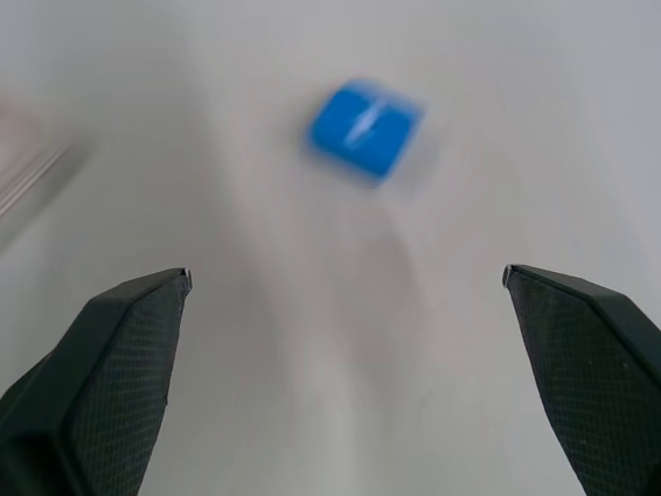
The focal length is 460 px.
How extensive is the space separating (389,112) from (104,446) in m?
0.14

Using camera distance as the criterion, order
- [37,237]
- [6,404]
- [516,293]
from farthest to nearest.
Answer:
[37,237], [516,293], [6,404]

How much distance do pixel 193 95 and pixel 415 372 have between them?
0.13 metres

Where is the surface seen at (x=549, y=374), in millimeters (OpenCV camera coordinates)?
(41, 23, 85)

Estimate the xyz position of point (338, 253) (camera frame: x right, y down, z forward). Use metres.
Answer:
(0.003, 0.002, 0.154)

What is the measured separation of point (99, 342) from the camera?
6.5 centimetres

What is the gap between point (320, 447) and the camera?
0.406 ft

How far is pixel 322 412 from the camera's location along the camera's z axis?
5.07 inches

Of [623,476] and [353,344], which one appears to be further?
[353,344]

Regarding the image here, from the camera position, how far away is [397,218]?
16.0 centimetres

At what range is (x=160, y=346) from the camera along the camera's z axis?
0.282 feet

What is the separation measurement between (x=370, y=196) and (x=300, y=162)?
0.03 metres

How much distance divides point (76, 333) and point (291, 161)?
111 millimetres

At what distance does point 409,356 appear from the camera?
13.8 cm

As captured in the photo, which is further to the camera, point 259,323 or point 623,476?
point 259,323

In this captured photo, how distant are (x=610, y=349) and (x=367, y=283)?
8.7 centimetres

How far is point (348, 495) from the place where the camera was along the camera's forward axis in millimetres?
118

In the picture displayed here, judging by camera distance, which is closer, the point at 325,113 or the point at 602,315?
the point at 602,315

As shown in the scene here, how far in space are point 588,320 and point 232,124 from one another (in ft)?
0.45

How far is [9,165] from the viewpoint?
6.13 inches

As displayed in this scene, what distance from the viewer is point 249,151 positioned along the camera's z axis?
16.6 cm

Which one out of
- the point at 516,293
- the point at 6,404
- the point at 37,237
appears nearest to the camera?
the point at 6,404

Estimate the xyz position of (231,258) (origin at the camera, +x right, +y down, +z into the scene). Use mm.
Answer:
(-32, 3, 149)
